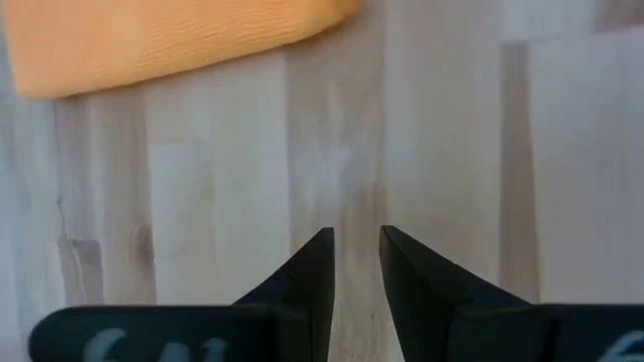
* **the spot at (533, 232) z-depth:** 11.8 cm
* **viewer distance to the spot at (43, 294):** 21.9 cm
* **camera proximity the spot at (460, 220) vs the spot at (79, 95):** The spot at (460, 220)
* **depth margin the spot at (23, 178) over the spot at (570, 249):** 10.3 cm
